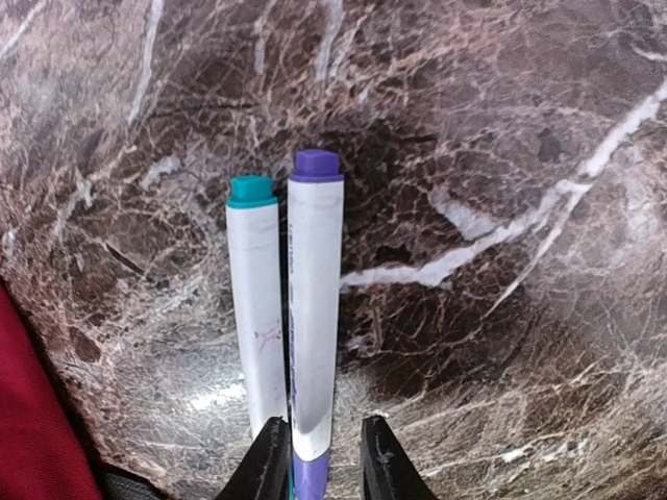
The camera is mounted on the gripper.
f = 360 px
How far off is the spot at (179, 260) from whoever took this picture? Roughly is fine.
roughly 4in
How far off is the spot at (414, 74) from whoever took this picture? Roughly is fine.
roughly 3in
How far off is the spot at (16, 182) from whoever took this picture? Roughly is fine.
roughly 4in
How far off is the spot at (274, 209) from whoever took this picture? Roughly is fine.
roughly 3in
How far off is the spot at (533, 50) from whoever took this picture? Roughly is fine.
roughly 3in
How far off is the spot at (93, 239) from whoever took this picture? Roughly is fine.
roughly 4in
